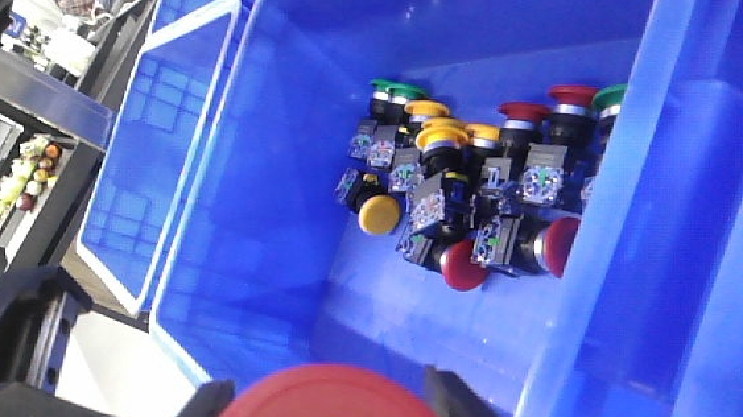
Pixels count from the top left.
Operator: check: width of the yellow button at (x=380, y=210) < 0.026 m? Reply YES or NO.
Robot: NO
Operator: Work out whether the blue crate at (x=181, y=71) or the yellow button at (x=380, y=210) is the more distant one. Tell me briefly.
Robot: I think the blue crate.
